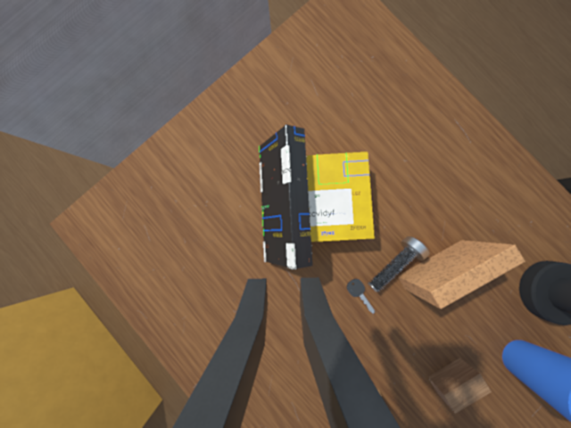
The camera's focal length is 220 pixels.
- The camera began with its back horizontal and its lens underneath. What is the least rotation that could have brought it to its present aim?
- 3 degrees
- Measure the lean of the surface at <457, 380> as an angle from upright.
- 1 degree
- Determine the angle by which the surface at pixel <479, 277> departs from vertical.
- 90 degrees
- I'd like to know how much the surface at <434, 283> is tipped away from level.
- 90 degrees
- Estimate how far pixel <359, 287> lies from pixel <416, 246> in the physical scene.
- 10.1 centimetres
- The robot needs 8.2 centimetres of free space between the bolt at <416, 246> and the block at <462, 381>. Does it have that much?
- yes
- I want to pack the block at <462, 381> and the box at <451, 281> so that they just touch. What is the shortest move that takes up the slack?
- 12.9 centimetres
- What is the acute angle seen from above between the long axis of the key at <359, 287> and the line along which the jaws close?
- 56 degrees
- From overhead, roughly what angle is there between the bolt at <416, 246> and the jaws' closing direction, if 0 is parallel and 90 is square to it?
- 42 degrees
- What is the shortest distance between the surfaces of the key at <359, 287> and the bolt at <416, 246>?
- 0.9 centimetres
